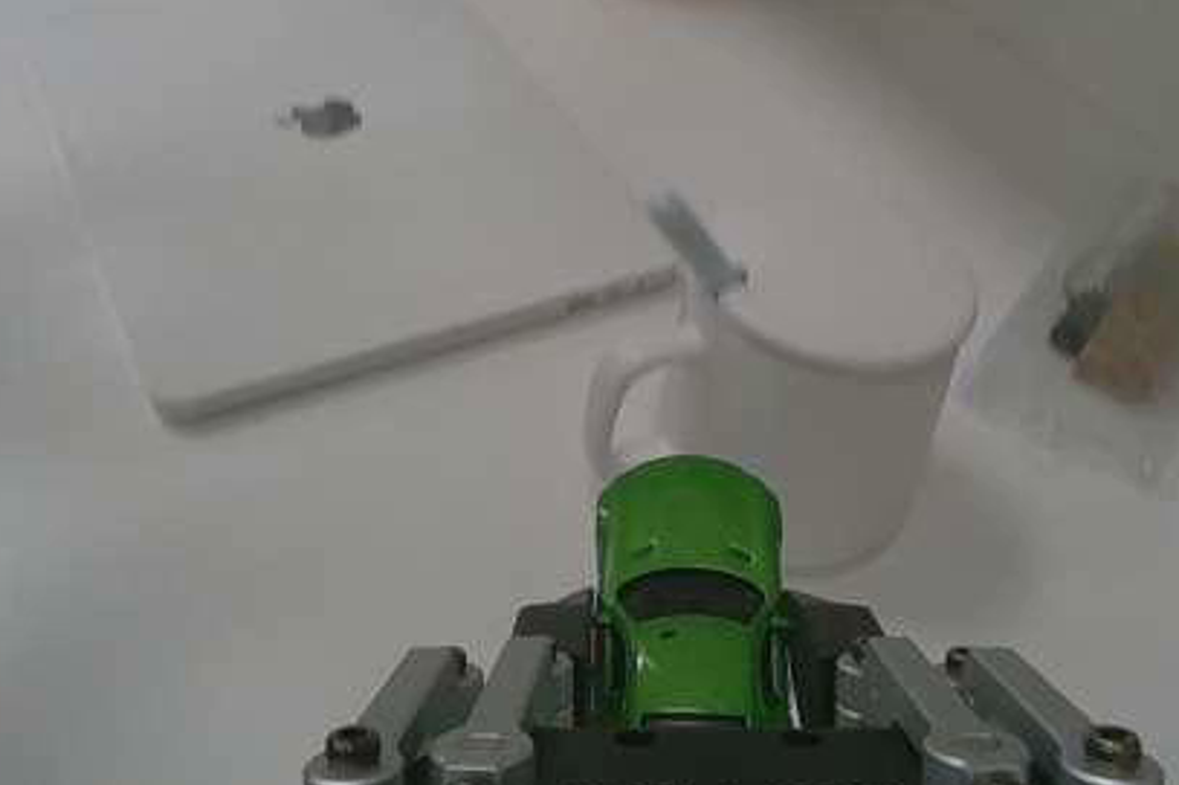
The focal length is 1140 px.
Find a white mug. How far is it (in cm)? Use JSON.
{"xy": [806, 378], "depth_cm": 32.3}
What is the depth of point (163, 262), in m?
0.446
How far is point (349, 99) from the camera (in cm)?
54.0
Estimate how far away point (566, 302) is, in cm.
45.6
